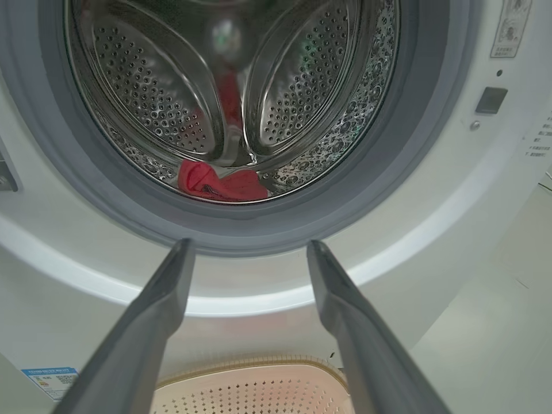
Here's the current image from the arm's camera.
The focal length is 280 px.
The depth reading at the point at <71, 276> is 24 centimeters.
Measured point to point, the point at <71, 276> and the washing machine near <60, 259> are 2 centimeters apart.
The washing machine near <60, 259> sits 23 centimeters from the camera.
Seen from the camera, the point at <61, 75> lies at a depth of 17 centimeters.
